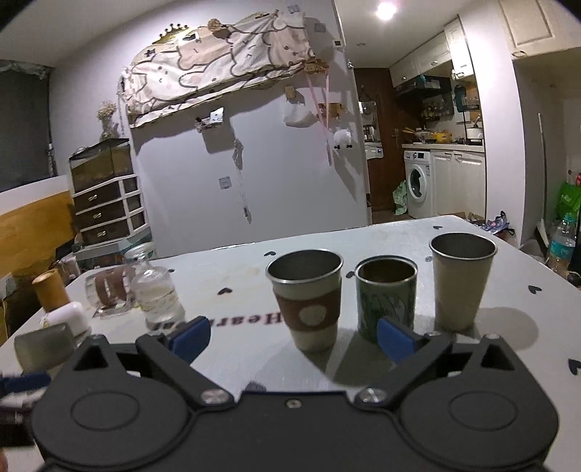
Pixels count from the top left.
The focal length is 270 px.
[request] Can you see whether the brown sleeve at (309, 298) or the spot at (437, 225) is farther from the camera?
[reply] the spot at (437, 225)
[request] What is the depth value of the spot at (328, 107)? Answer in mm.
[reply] approximately 1087 mm
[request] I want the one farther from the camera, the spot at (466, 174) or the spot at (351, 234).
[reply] the spot at (466, 174)
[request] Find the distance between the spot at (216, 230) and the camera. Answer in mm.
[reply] approximately 1300 mm
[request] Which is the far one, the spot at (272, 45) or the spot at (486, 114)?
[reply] the spot at (486, 114)
